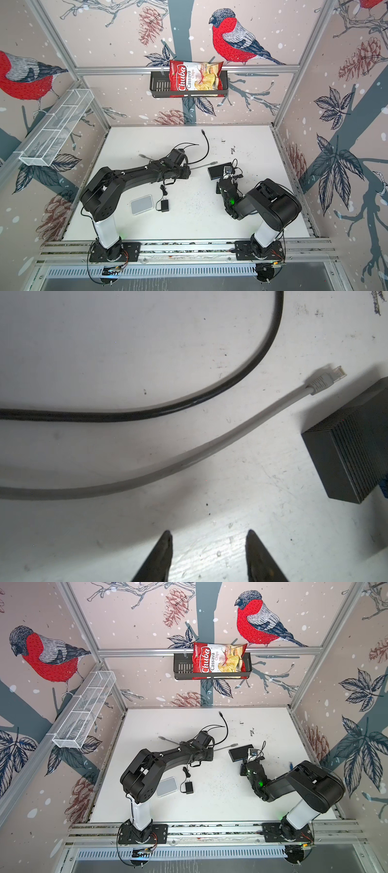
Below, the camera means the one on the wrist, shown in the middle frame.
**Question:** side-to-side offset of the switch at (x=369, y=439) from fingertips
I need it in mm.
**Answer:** 147 right

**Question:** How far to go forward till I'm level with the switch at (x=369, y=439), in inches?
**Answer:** 3

